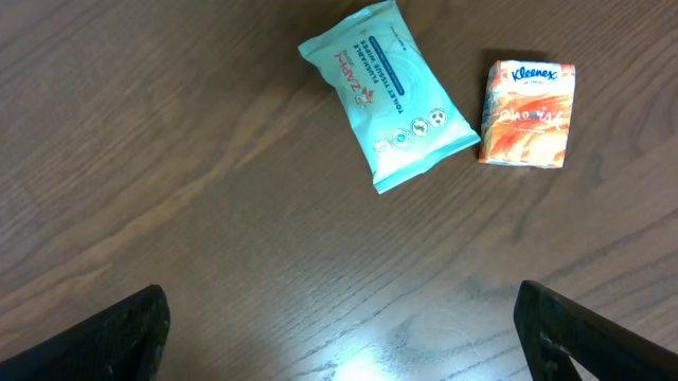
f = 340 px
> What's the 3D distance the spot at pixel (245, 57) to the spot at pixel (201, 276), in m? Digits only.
0.190
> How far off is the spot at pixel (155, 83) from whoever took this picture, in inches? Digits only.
11.8
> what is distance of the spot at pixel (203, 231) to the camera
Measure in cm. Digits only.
29.1
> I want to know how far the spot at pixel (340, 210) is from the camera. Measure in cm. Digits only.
28.1
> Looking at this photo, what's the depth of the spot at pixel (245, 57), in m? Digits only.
0.291
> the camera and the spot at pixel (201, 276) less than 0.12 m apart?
No.
